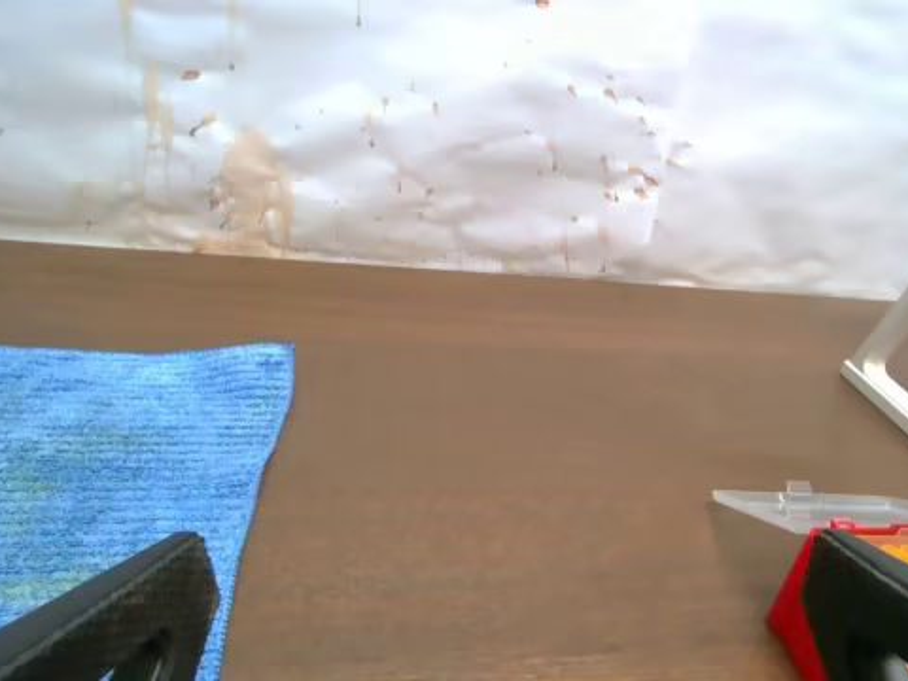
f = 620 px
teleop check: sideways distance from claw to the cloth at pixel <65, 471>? left by 23cm
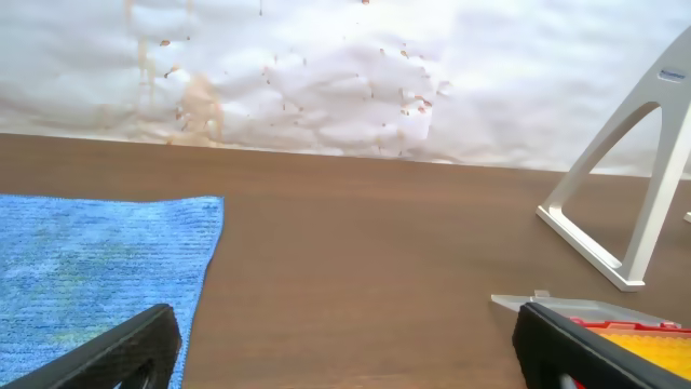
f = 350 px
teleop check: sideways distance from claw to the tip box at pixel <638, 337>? right by 22cm
